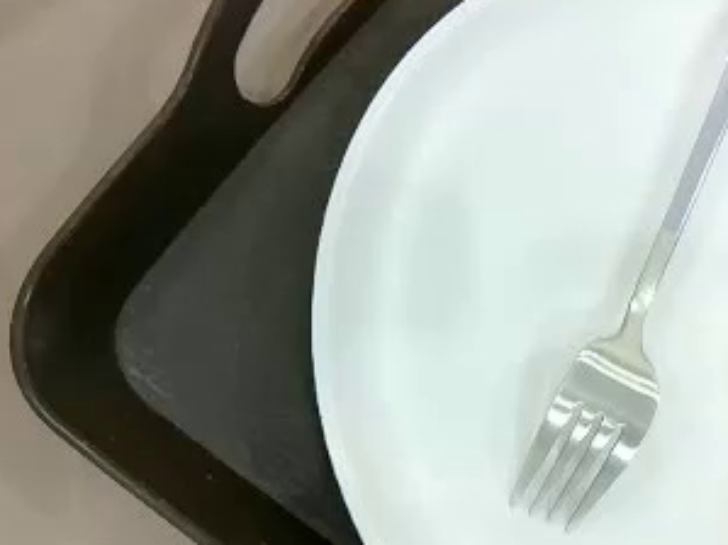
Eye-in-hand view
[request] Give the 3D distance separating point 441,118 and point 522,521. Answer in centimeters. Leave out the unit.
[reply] 11.2
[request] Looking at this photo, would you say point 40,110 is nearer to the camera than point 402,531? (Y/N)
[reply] N
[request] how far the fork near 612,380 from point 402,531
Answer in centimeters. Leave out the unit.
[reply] 7.2
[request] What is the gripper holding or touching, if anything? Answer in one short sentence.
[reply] No gripper is visible in the photo, and nothing is seen being held or touched by one.
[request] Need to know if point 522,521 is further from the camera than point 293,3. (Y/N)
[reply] N
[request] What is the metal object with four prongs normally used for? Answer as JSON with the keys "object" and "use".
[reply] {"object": "fork", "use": "picking up and eating food"}
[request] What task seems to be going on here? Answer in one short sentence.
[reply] It isn't certain from one photo, but it may be setting out or clearing away tableware on a tray.
